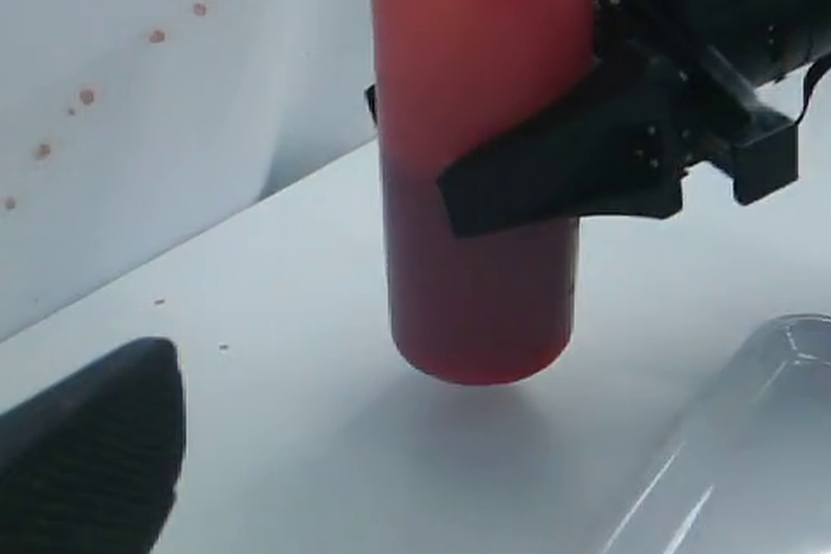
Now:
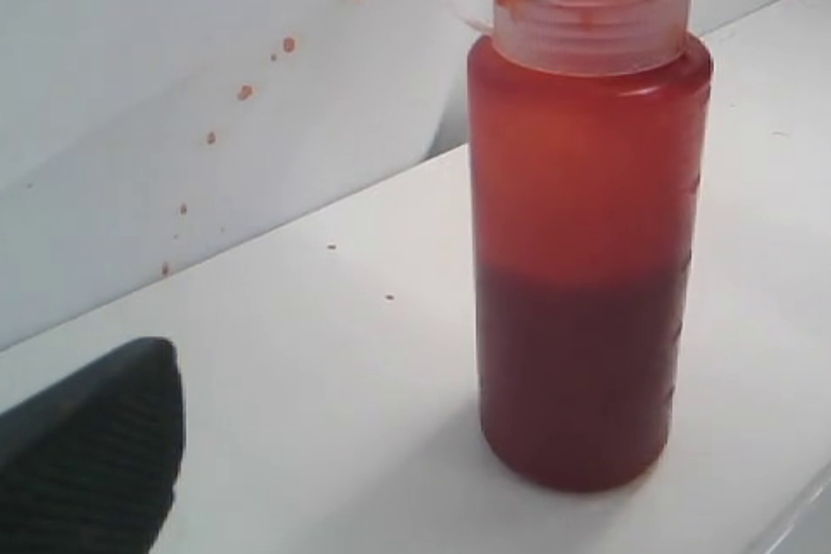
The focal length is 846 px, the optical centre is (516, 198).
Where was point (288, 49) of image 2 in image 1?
[87, 101]
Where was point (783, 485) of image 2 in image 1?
[622, 480]
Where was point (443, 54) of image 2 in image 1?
[265, 91]
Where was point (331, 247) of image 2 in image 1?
[159, 302]
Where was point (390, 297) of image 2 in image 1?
[224, 347]
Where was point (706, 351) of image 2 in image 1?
hidden
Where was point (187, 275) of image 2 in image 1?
out of view
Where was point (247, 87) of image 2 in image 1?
[44, 144]
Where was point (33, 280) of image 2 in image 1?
out of view
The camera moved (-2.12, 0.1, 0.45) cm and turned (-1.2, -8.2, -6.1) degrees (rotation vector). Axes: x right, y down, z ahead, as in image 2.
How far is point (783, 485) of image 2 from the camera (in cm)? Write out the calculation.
In image 1: (622, 480)
Lens distortion: small
With the camera's turn undone = (622, 480) rotated by (1.2, 8.2, 6.1) degrees = (716, 484)
Shift in x = 716 - 783 = -67 px
Pixels from centre = 716 - 516 = 200 px
Depth = (focal length × move right - pixels from centre × move ahead) / shift = (846 × (-2.12) - 200 × 0.45) / (-67) = (-1793.52 - 90) / (-67) = -1883.52 / (-67) = 28.1 cm
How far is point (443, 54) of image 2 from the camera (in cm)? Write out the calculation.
In image 1: (265, 91)
Lens distortion: small
With the camera's turn undone = (265, 91) rotated by (1.2, 8.2, 6.1) degrees = (405, 57)
Shift in x = 405 - 443 = -38 px
Pixels from centre = 405 - 516 = -111 px
Depth = (focal length × move right - pixels from centre × move ahead) / shift = (846 × (-2.12) - (-111) × 0.45) / (-38) = (-1793.52 - (-49.95)) / (-38) = -1743.57 / (-38) = 45.9 cm
